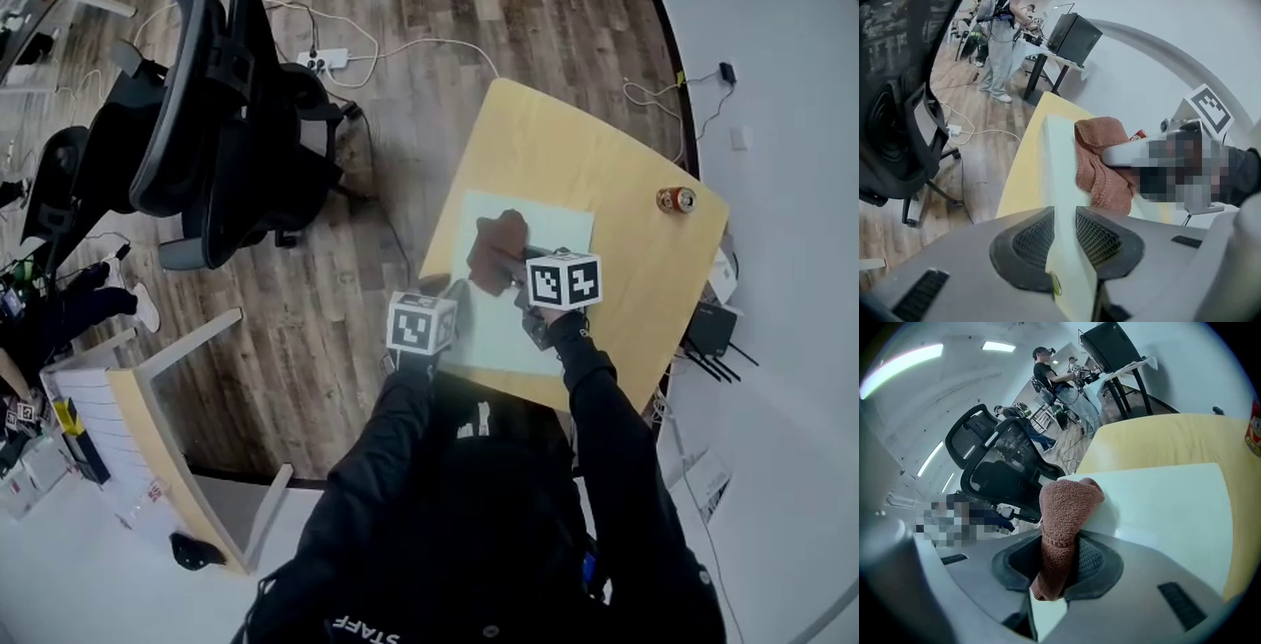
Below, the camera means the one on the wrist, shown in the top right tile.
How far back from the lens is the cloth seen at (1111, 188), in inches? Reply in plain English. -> Looking through the camera, the cloth seen at (1111, 188) is about 4.6 in away.
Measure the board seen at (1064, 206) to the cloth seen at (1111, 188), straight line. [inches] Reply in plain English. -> The board seen at (1064, 206) and the cloth seen at (1111, 188) sit about 2.2 in from each other.
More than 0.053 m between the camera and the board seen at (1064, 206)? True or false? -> True
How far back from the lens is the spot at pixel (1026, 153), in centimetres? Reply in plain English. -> From the viewpoint of this photo, the spot at pixel (1026, 153) is 19.3 cm away.
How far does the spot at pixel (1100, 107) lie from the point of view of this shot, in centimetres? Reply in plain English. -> Measured from the camera, the spot at pixel (1100, 107) is 123.4 cm away.
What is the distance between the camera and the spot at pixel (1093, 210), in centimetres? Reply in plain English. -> The z-distance from the camera to the spot at pixel (1093, 210) is 10.4 cm.
